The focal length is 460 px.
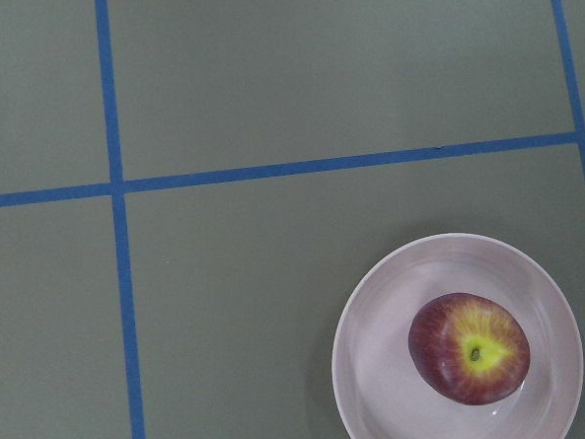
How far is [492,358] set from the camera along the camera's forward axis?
0.308 m

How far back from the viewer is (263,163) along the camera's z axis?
0.379m

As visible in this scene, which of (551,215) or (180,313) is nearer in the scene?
(180,313)

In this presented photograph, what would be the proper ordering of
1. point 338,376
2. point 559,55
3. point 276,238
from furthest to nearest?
point 559,55, point 276,238, point 338,376

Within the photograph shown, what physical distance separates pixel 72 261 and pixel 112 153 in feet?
0.300

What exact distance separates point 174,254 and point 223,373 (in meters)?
0.102

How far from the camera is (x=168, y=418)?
0.354 meters

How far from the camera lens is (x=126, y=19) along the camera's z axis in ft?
1.253

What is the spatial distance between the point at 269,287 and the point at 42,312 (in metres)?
0.176

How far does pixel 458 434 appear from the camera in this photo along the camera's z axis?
0.362 m

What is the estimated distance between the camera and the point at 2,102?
0.368 metres

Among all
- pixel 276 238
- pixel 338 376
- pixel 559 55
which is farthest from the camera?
pixel 559 55

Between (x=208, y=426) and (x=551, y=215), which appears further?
(x=551, y=215)

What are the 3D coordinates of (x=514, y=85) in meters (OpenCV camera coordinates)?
(0.196, -0.119, 0.402)

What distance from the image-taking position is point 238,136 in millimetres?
379

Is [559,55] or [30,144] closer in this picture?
[30,144]

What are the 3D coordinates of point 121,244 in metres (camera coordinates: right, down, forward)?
(-0.135, 0.020, 0.364)

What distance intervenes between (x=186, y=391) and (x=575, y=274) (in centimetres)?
33.7

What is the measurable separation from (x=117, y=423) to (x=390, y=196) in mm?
280

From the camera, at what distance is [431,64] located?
1.306 feet

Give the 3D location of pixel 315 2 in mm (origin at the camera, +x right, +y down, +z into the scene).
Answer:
(20, -188, 396)

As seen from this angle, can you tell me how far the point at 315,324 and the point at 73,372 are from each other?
0.190 meters

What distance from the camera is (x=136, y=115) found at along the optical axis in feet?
1.230
